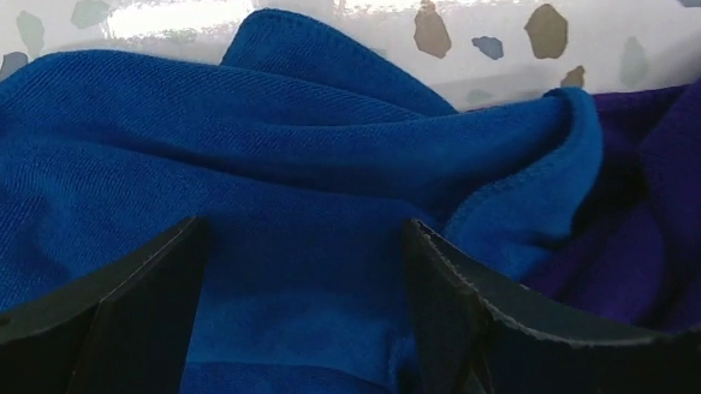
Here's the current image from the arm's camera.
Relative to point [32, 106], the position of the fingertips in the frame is lower.
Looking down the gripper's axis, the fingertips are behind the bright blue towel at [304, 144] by 21 mm.
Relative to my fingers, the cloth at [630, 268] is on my right.
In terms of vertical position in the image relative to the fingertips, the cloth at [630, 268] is further down.
